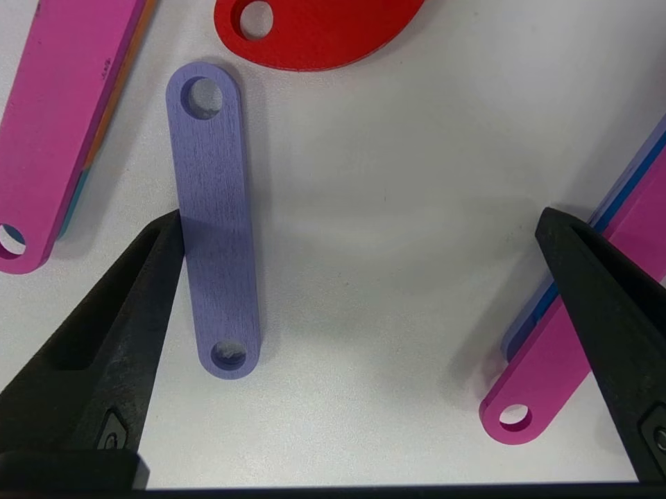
* **d(the spot at <167, 418>, the pink bar at <54, 127>):** 9cm.
* **depth to the short purple bar at <214, 218>:** 12cm.
* **the short purple bar at <214, 218> to the spot at <604, 139> straight line:** 11cm.
* **spatial distance the spot at <630, 205> to the spot at <81, 420>:** 13cm.
* **the pink bar at <54, 127> range from camera:** 11cm.
* **further back: the spot at <646, 362> or the spot at <324, 152>:** The spot at <324, 152>.
* **the spot at <604, 139> z distance from camera:** 12cm.
* **the spot at <646, 362> / the spot at <645, 166> distance:** 6cm.
